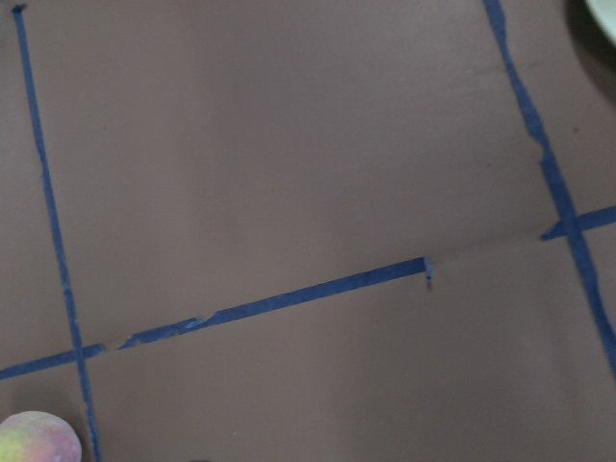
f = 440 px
How far back is point column 86, row 341 relative to point column 469, row 414, as seen by the camera? I need it in centimeters. A rough figure will do. Reply in plain English. -> The depth gap between point column 469, row 414 and the farther point column 86, row 341 is 10 cm.
Depth comparison between point column 242, row 256 and point column 498, row 279: which is farther? Reply in plain English. -> Looking at point column 242, row 256 and point column 498, row 279, the one further back is point column 242, row 256.
Quick one: depth of point column 390, row 361? I need it in centimeters. A rough figure will do. Reply in plain English. -> Point column 390, row 361 appears at a camera distance of 31 cm.
Point column 279, row 214 or point column 481, row 244: which one is farther away from the camera? Reply in plain English. -> From the camera's viewpoint, the farther of point column 279, row 214 and point column 481, row 244 is point column 279, row 214.
Straight-line distance, point column 279, row 214 to point column 498, row 279? I need it in centimeters. A rough figure will do. Reply in plain English. -> Going straight from point column 279, row 214 to point column 498, row 279 covers 16 cm.
